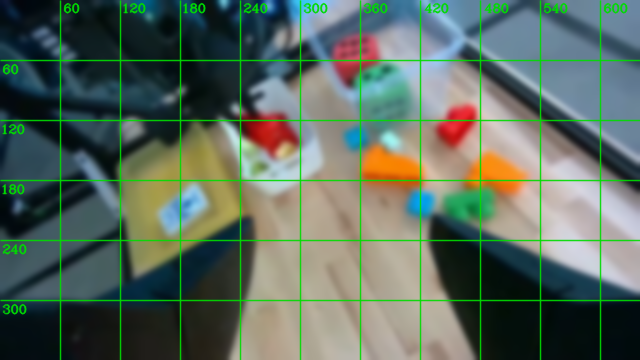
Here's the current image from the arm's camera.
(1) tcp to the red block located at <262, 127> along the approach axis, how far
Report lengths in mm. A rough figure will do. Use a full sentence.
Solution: The gripper's remaining advance to be level with the red block located at <262, 127> is 355 mm.
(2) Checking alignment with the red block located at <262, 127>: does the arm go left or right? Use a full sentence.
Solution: The side of the gripper that the red block located at <262, 127> is on is the left.
